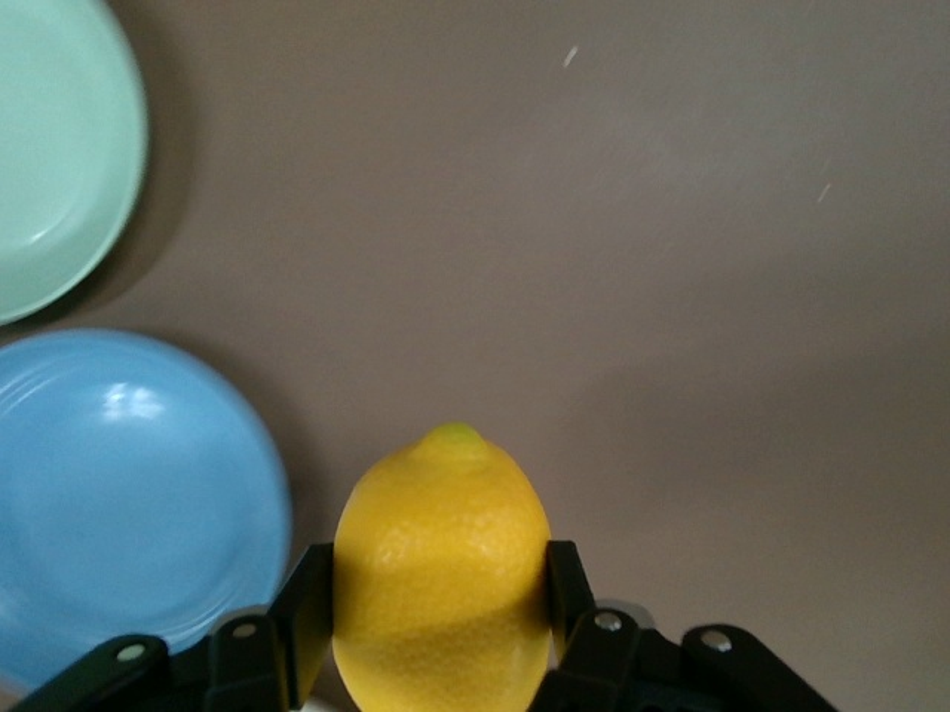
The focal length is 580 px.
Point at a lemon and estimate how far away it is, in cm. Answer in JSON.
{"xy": [440, 573], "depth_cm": 12.9}
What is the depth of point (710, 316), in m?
0.323
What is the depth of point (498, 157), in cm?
31.4
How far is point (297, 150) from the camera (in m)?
0.312
